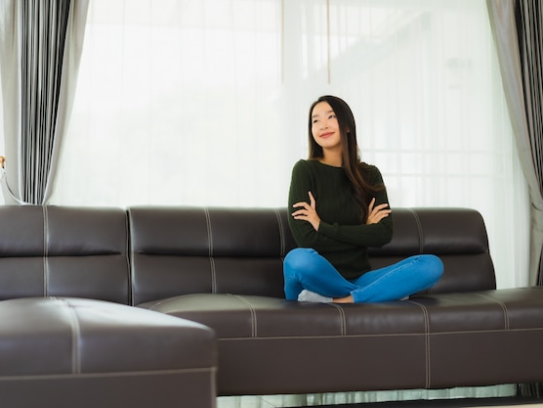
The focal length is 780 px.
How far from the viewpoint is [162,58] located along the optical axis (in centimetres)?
405

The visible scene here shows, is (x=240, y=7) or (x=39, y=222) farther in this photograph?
(x=240, y=7)

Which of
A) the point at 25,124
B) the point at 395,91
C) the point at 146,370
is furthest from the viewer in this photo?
the point at 395,91

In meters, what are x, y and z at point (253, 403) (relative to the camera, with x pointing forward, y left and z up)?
(3.08, 0.07, -0.78)

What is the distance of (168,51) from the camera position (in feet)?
13.3

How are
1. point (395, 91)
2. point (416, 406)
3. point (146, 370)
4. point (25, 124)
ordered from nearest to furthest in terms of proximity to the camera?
1. point (146, 370)
2. point (416, 406)
3. point (25, 124)
4. point (395, 91)

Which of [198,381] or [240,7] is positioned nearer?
[198,381]

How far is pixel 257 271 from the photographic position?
138 inches

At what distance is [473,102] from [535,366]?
1932 mm

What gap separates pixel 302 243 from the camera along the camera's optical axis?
130 inches

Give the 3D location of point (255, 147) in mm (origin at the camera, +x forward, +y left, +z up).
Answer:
(4171, 86, 302)

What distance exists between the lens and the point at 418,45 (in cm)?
445

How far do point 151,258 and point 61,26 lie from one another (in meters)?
1.25

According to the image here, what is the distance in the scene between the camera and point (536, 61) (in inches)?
177

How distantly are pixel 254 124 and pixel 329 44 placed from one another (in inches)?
24.6

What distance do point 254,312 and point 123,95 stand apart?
1687 millimetres

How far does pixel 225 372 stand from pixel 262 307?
0.27 meters

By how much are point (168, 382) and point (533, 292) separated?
208 centimetres

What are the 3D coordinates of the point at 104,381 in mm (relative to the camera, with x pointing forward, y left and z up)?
(1667, 355, -377)

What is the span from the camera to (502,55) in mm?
4461

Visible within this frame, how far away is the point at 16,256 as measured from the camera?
10.8 ft

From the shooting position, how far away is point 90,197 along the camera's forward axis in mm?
3902

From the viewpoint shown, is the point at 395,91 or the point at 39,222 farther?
the point at 395,91
